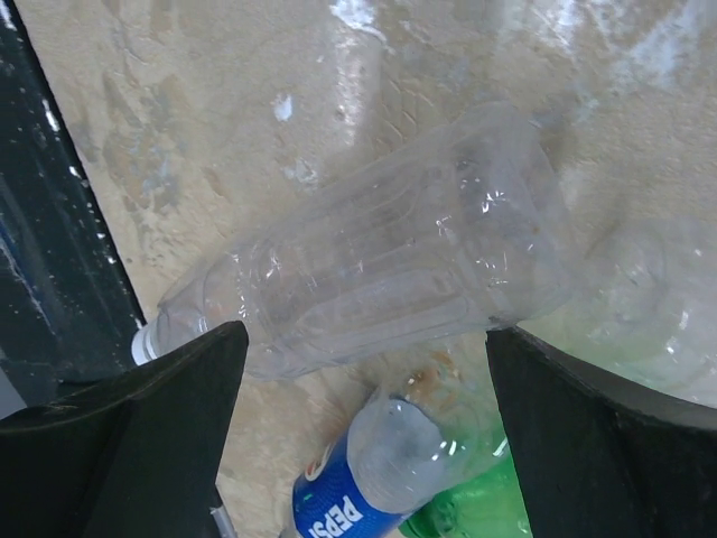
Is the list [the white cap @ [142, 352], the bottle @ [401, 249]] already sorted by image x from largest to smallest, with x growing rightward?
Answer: No.
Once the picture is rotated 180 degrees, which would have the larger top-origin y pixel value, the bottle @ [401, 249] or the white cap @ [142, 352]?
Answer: The bottle.
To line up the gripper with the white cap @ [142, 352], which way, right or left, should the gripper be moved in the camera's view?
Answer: Left.
